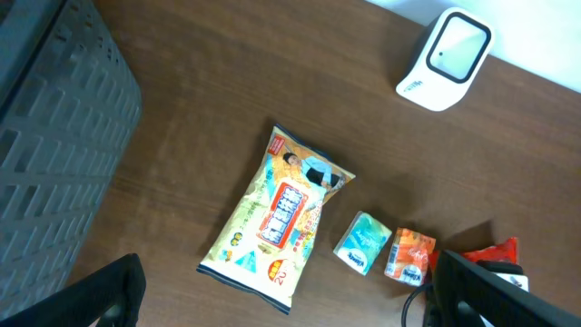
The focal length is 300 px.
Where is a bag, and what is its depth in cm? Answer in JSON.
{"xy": [257, 257], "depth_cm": 39.5}
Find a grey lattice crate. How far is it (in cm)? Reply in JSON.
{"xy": [71, 105], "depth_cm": 23.1}
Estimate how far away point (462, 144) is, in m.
0.499
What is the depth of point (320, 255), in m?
0.440
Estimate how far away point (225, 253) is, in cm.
39.1
